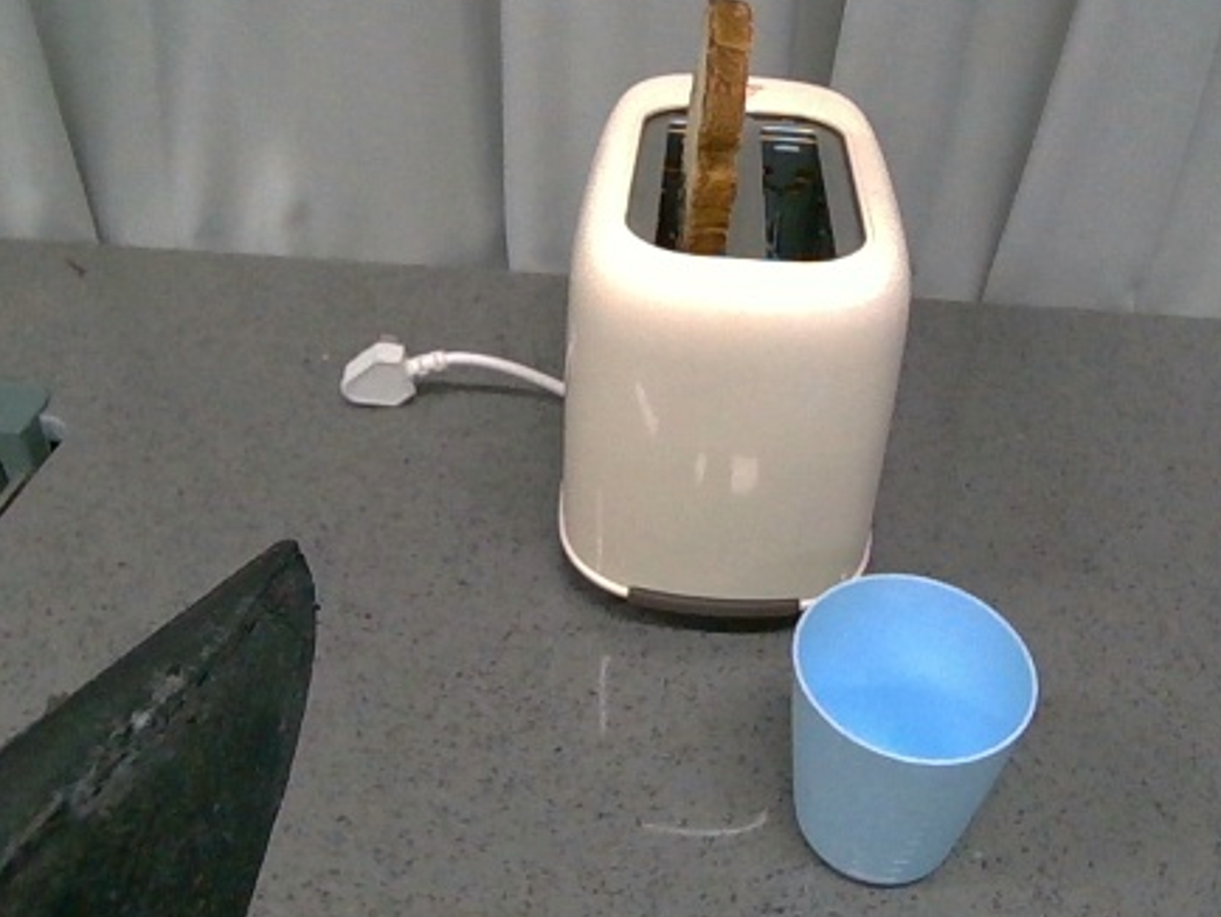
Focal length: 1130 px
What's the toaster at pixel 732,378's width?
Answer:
About 12.3 cm.
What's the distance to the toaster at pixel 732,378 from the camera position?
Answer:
About 40.3 cm.
